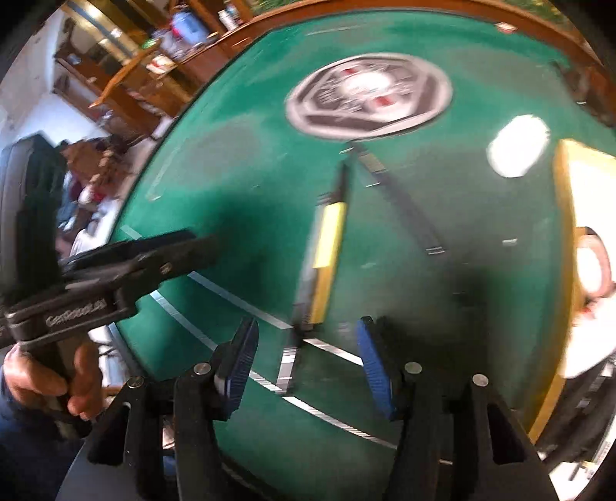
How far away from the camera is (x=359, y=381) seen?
0.426 ft

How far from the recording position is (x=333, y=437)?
0.122 m

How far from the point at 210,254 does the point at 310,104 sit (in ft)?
0.678

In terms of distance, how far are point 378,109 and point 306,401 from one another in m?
0.255

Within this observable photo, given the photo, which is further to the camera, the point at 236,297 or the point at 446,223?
the point at 236,297

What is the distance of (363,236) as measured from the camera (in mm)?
159

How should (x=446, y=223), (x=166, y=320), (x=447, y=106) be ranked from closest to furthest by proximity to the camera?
(x=446, y=223) → (x=447, y=106) → (x=166, y=320)

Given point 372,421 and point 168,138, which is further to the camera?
point 168,138

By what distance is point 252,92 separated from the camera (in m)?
0.297

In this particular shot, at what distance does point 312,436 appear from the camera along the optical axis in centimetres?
12.7

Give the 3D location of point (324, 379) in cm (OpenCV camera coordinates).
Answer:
(1.1, 7.7, 13.8)

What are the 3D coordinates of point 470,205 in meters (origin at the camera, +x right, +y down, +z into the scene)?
(0.114, -0.037, 0.134)

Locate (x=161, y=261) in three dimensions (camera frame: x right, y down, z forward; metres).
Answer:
(-0.076, 0.001, 0.106)

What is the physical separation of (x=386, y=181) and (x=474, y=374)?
0.483 ft

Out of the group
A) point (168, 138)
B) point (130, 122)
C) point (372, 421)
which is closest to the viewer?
point (372, 421)

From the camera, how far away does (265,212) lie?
19.9 cm

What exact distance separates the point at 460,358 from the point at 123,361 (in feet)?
1.156

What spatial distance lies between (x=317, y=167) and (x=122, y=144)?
4409 mm

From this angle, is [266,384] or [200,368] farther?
[266,384]

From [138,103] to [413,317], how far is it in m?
3.658

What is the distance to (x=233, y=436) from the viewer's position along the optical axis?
0.145 metres

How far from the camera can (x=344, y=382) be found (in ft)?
0.436

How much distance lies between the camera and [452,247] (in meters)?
0.132
